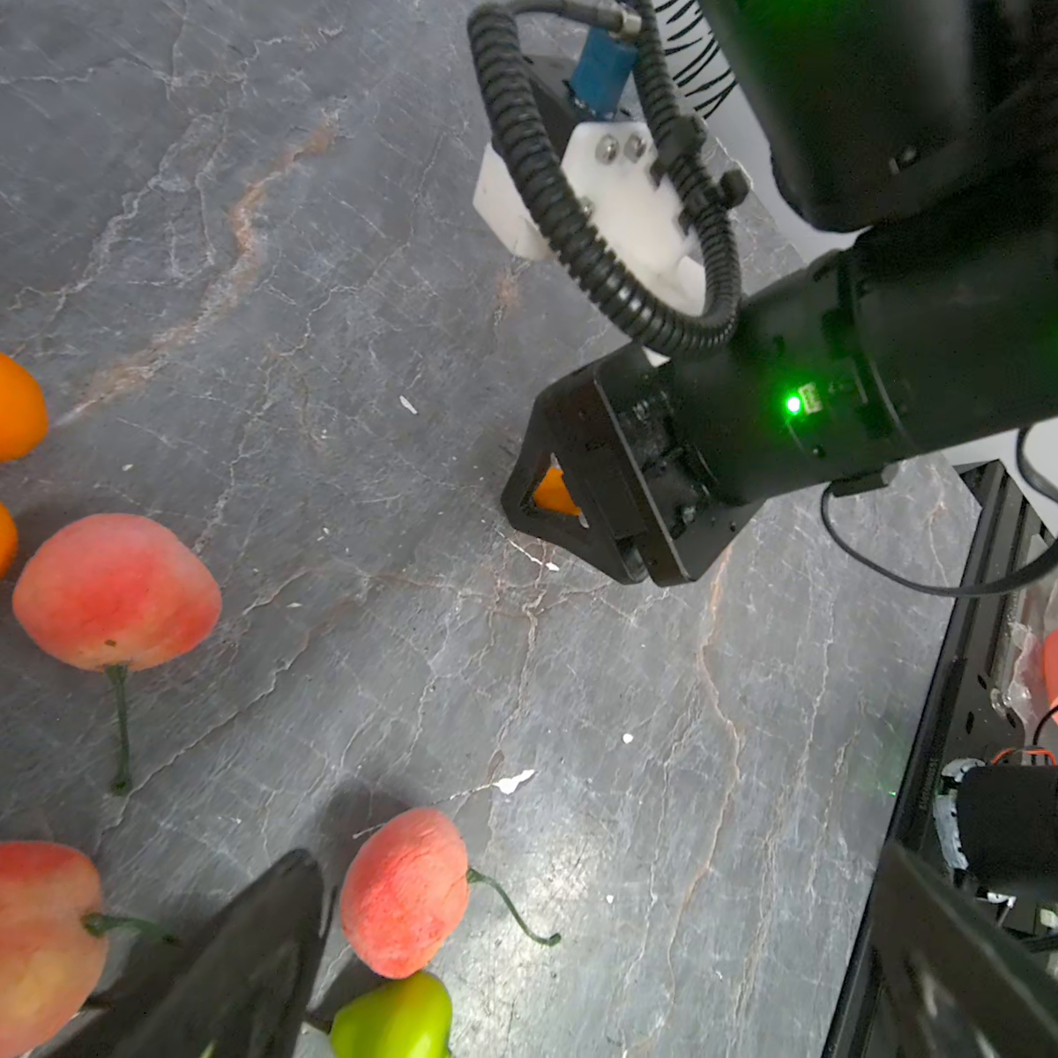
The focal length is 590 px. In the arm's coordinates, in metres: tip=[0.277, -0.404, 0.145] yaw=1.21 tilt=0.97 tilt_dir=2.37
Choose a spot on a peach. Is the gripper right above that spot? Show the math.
Peach: pixel (406, 889)
Spot straight below the gripper: (423, 843)
Offset right in the picture ≈ -0.004 m
Offset up in the picture ≈ -0.011 m
Picture right, in the arm's axes = (cos(yaw), sin(yaw)) = (cos(1.21), sin(1.21)) = (0.353, 0.936)
Picture up, in the arm's axes = (-sin(yaw), cos(yaw)) = (-0.936, 0.353)
Move = offset right × picture right + offset up × picture up = -0.004 × (0.353, 0.936) + (-0.011) × (-0.936, 0.353) = (0.009, -0.008) m
Target = tip + move = (0.277, -0.404) + (0.009, -0.008) = (0.286, -0.412) m
Distance to move = √(0.009² + (-0.008)²) = 0.012 m
Lined up (within 0.02 m)? 0.012 < 0.02, so yes
